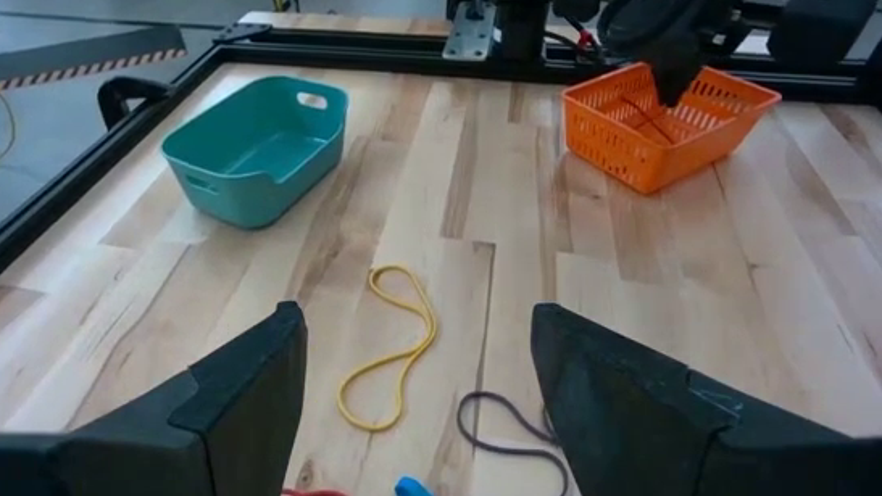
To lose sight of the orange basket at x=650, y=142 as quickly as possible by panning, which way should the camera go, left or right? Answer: left
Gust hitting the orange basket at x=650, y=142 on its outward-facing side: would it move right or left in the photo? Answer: left
